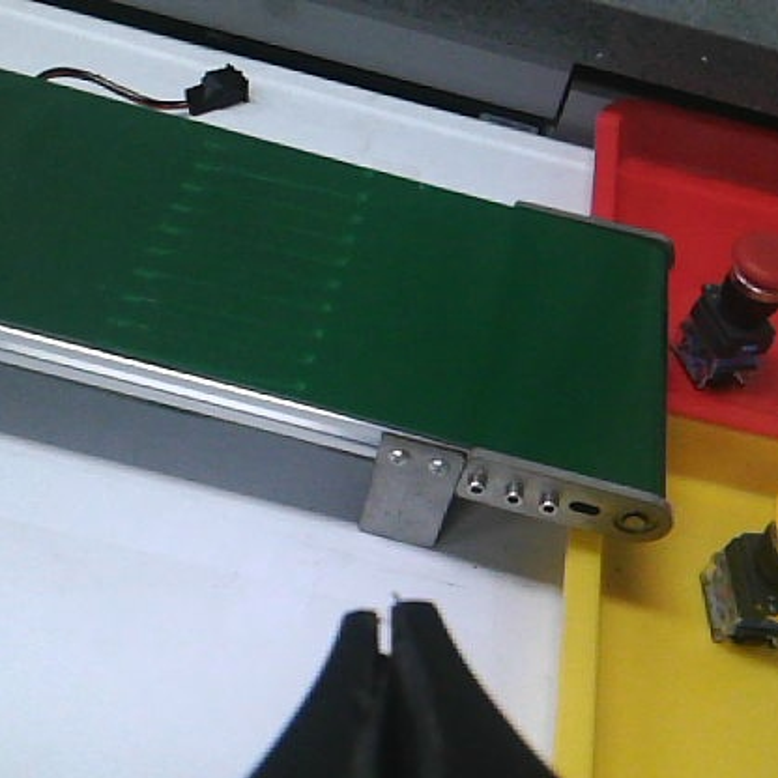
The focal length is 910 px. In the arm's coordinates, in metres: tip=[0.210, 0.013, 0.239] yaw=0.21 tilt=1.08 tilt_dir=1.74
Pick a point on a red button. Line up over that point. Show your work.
Red button: at (767, 260)
Going straight down, the gripper lands: below the image
Error right in the image ≈ 0.188 m
Error up in the image ≈ 0.279 m
Image right, in the arm's axes = (cos(yaw), sin(yaw)) = (cos(0.21), sin(0.21)) = (0.978, 0.208)
Image up, in the arm's axes = (-sin(yaw), cos(yaw)) = (-0.208, 0.978)
Move = error right × image right + error up × image up = 0.188 × (0.978, 0.208) + 0.279 × (-0.208, 0.978) = (0.126, 0.312) m
Target = tip + move = (0.210, 0.013) + (0.126, 0.312) = (0.336, 0.325) m
Distance to move = √(0.126² + 0.312²) = 0.336 m
Lined up already (within 0.02 m)? 0.336 ≥ 0.02, so no
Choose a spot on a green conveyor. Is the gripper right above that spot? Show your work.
Green conveyor: at (32, 223)
Going straight down, the gripper lands: below the image
Error right in the image ≈ -0.135 m
Error up in the image ≈ 0.264 m
Image right, in the arm's axes = (cos(yaw), sin(yaw)) = (cos(0.21), sin(0.21)) = (0.978, 0.208)
Image up, in the arm's axes = (-sin(yaw), cos(yaw)) = (-0.208, 0.978)
Move = error right × image right + error up × image up = -0.135 × (0.978, 0.208) + 0.264 × (-0.208, 0.978) = (-0.187, 0.230) m
Target = tip + move = (0.210, 0.013) + (-0.187, 0.230) = (0.023, 0.243) m
Distance to move = √((-0.187)² + 0.230²) = 0.296 m
Lined up (within 0.02 m)? 0.296 ≥ 0.02, so no
